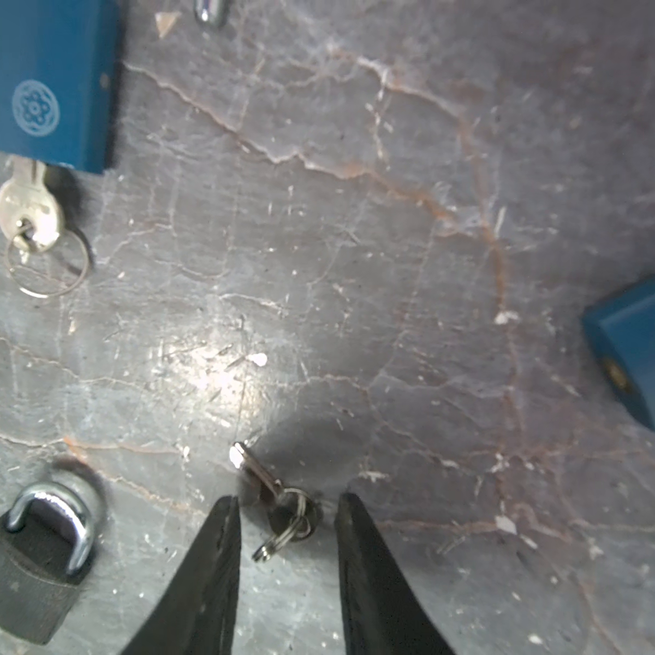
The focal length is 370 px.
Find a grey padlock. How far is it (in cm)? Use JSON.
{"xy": [31, 569], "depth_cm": 10.8}
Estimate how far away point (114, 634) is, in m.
0.12
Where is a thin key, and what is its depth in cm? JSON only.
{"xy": [242, 460], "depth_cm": 10.1}
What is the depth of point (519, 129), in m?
0.07
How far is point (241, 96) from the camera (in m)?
0.08
